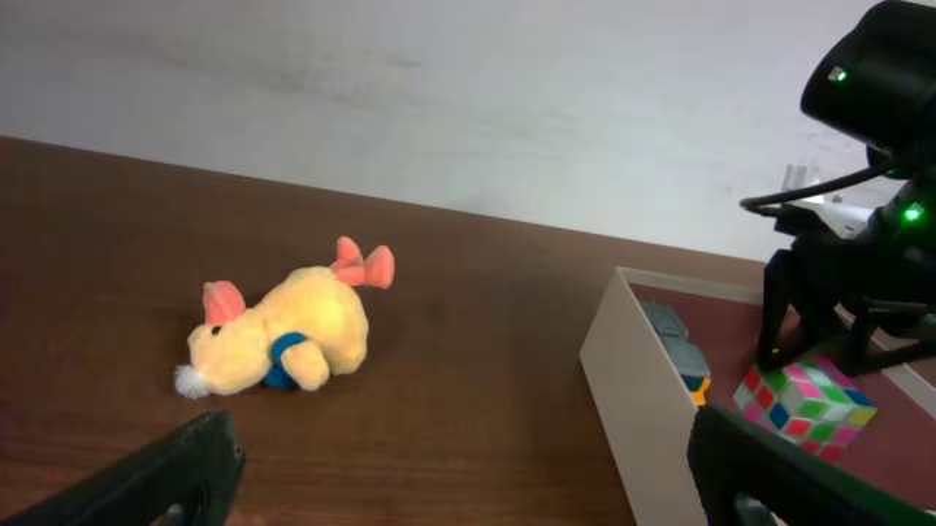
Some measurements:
Would the gripper have to move left or right to meet the multicoloured puzzle cube @ column 805, row 401? Reply in plain English. Answer: Should be right.
Robot self-check: advance 10 centimeters in gripper direction; still short of the multicoloured puzzle cube @ column 805, row 401? Answer: yes
